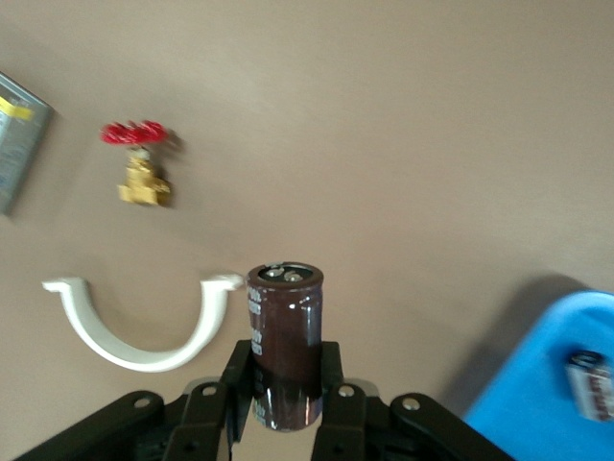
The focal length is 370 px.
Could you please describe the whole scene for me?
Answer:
A black gripper is holding a dark brown cylinder that looks like a capacitor above a plain beige surface. Around it are a white curved piece, a small brass valve with a red handle, and part of a grey object with a yellow mark. At the right is a blue tray or bin with a small cylindrical item in it.
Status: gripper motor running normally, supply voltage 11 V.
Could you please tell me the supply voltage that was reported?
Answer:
The reported supply voltage is 11 V.
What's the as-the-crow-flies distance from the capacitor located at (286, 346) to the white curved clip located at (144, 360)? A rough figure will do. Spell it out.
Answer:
Two hundred ninety-four millimetres.
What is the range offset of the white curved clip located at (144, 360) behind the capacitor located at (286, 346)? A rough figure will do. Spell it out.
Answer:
Two hundred thirty-three millimetres.
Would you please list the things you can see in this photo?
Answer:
I can see a black gripper, a dark brown cylinder, a white curved piece, a brass valve with a red handle, a grey object with a yellow mark, and a blue container with a small cylinder.
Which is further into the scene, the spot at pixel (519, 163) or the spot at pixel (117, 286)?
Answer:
The spot at pixel (117, 286).
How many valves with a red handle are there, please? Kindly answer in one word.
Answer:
One
